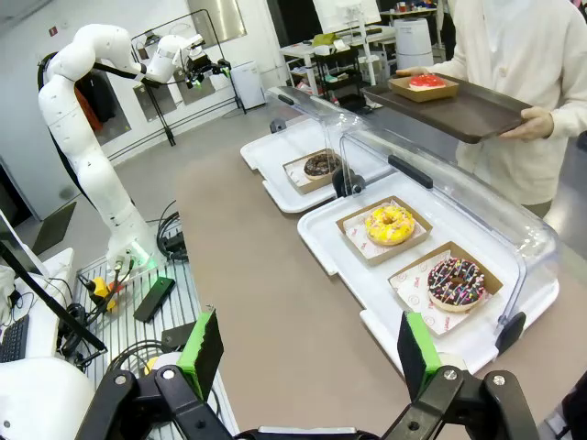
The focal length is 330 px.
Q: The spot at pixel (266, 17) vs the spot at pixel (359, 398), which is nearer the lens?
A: the spot at pixel (359, 398)
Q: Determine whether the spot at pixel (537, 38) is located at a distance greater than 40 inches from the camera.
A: nope
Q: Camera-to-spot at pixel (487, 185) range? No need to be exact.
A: ~16 inches
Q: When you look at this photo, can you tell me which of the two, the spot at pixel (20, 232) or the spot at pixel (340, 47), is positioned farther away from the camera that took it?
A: the spot at pixel (20, 232)
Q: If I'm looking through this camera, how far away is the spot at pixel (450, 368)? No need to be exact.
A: ~4 inches
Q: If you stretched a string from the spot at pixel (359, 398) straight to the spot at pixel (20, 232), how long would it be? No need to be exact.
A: ~194 inches
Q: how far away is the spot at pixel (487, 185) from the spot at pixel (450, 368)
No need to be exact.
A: ~16 inches
